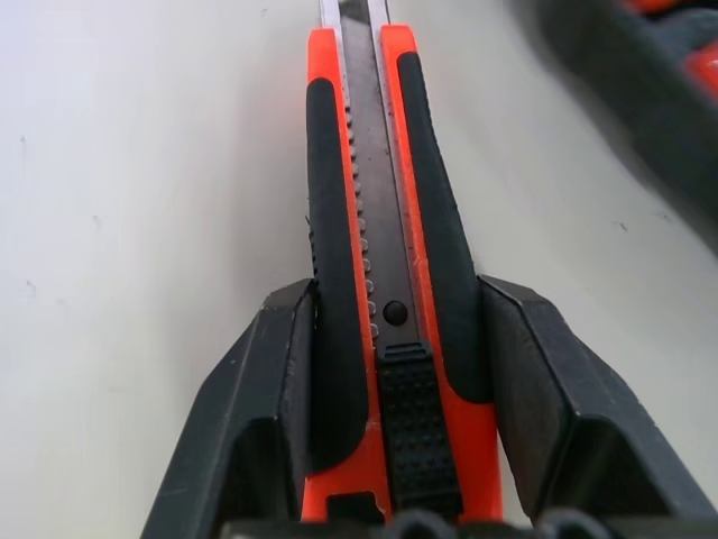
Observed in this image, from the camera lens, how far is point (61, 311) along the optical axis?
4.21 inches

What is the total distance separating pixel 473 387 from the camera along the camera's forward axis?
78 mm

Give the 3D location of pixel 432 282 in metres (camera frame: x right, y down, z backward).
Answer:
(0.014, 0.002, -0.084)

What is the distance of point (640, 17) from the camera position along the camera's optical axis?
0.357ft

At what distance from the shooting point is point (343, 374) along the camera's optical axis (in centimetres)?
7.8

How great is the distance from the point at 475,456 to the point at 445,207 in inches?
1.86

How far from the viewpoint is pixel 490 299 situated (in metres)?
0.080

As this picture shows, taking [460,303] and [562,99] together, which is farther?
[562,99]

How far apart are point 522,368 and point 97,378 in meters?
0.092

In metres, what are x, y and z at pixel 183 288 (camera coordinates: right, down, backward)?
(-0.042, 0.004, -0.108)

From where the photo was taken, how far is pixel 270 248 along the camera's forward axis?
112mm

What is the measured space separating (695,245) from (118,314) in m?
0.143

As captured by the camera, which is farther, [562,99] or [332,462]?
[562,99]

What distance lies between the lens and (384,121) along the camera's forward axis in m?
0.101

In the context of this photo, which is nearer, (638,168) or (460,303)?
(460,303)

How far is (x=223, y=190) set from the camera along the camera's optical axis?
0.117 metres

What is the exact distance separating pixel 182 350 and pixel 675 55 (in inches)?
5.43

